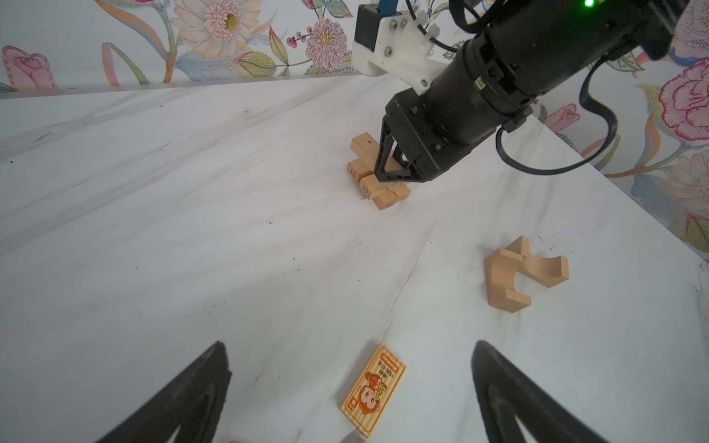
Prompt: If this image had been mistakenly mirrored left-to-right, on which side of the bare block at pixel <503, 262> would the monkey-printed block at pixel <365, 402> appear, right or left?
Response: right

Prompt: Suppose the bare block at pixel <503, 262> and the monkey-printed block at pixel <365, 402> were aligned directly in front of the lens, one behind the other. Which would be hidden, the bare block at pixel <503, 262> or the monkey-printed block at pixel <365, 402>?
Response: the bare block

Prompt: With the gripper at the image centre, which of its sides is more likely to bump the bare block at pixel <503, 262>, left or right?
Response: right

